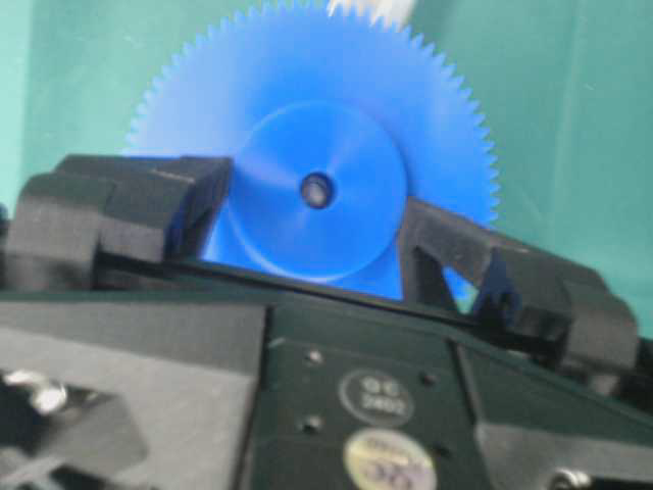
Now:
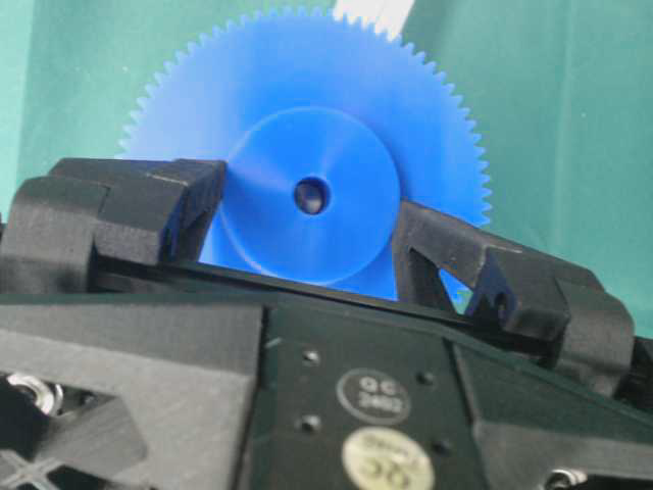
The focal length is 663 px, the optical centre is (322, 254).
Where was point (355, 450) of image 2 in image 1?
moved
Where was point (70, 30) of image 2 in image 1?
[73, 20]
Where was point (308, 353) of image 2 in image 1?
moved
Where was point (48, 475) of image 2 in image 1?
moved
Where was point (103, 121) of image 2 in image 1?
[108, 115]
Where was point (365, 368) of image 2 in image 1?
moved
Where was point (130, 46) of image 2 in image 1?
[133, 38]
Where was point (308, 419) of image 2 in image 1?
moved
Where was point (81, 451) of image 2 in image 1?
moved
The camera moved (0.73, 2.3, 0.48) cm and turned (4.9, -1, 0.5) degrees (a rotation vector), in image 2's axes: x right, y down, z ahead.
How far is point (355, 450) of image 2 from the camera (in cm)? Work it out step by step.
In image 1: it moved, so can't triangulate
Estimated depth: about 7.7 cm
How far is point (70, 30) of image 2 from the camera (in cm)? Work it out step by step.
In image 1: (73, 20)
Lens distortion: small
Corrected for the turn = (73, 20) rotated by (-4.9, 1, -0.5) degrees = (91, 85)
Shift in y = 85 - 30 = 55 px
Pixels from centre = 85 - 254 = -169 px
Depth = (focal length * move down - pixels from centre * move ahead) / shift = (663 * 2.3 - (-169) * 0.48) / 55 = (1524.9 - (-81.12)) / 55 = 1606.02 / 55 = 29.2 cm
